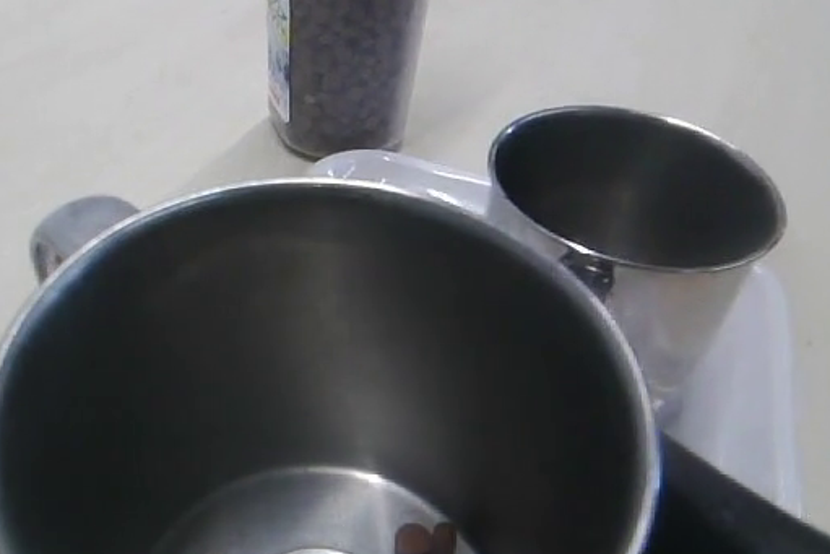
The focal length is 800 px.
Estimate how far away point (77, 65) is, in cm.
40.9
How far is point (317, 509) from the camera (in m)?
0.101
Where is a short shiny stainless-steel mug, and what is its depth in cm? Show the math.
Pixel: (657, 212)
Edges: (559, 107), (726, 313)
Span in the image = √((726 - 559)² + (313 - 107)²) = 265 px
Real span ≈ 8.3 cm
Distance = focal length × real span / span in the image = 800 × 8.3 / 265 = 25.1 cm
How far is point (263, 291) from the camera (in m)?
0.119
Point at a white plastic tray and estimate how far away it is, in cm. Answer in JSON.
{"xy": [736, 419], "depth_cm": 26.0}
